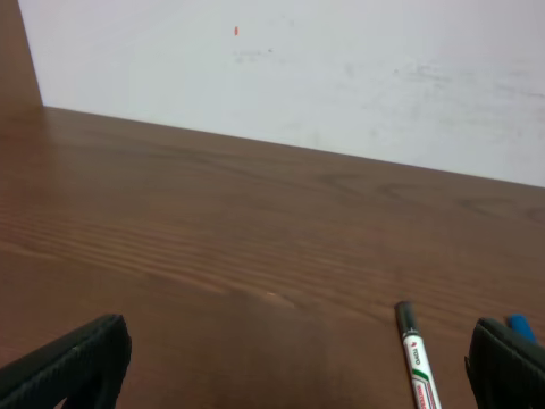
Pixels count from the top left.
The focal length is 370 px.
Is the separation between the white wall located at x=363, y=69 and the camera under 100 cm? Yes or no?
Yes
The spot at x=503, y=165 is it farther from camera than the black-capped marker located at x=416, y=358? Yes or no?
Yes
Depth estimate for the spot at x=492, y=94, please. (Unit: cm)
52.1 cm
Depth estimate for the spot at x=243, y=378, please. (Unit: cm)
26.3 cm
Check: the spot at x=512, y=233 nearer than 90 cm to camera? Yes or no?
Yes
